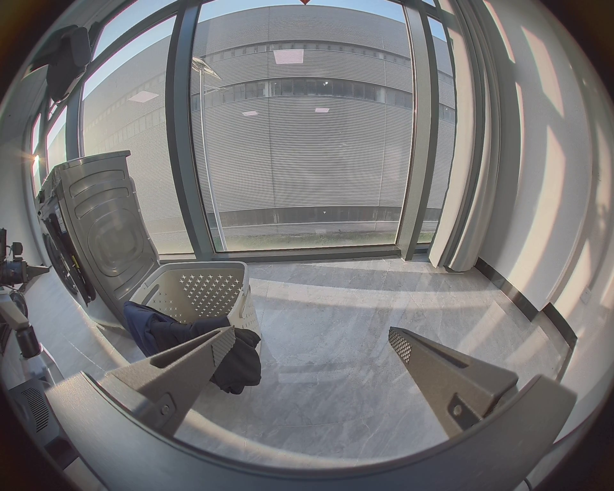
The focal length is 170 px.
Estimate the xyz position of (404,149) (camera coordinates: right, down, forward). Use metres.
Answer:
(0.644, -0.644, 0.919)

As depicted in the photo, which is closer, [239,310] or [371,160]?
[239,310]

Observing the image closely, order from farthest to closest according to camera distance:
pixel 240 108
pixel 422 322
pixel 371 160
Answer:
pixel 371 160 > pixel 240 108 > pixel 422 322

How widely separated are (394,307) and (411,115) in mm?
1201

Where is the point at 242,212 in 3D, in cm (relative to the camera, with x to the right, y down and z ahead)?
(-43.6, -22.3, 106.8)

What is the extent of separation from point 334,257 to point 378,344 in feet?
2.189

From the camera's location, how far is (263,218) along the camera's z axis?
109.8cm

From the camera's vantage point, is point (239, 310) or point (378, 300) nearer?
point (239, 310)

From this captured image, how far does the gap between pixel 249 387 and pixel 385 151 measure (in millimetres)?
1394

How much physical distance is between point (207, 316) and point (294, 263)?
65.0 cm

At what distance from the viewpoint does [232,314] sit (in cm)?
35.0

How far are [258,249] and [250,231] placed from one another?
0.501ft

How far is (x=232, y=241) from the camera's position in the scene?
116.1cm

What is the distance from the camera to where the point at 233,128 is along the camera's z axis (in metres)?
0.811

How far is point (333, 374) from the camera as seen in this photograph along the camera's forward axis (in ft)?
1.653

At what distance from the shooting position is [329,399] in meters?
0.425

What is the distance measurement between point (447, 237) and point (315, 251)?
90.6 centimetres

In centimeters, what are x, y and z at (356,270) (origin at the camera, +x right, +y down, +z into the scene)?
(32.2, 16.3, 105.3)

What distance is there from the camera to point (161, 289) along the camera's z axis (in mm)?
485

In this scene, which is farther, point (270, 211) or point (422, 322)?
point (270, 211)

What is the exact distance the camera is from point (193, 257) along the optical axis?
1135mm

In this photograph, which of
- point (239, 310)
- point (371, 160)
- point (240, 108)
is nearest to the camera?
point (239, 310)

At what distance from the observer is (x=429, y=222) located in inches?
42.64
